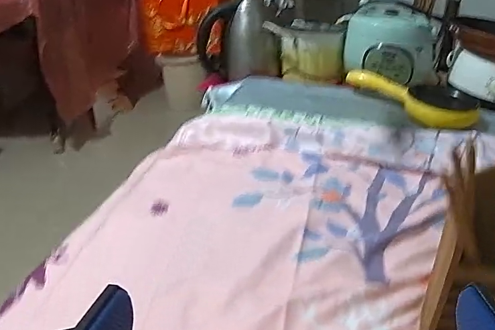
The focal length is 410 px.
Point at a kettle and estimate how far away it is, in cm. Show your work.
Location: (247, 48)
Opposite edges: (196, 42), (273, 36)
Apparent size = √((273 − 196)² + (42 − 36)²) = 77 px
Real size ≈ 19.4 cm
Distance from the camera = focal length × real size ÷ apparent size = 410 × 19.4 ÷ 77 = 103.3 cm
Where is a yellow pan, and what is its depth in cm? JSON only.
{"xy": [433, 106], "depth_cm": 74.1}
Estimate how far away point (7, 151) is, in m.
1.716
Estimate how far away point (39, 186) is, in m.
1.478
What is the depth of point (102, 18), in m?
1.658
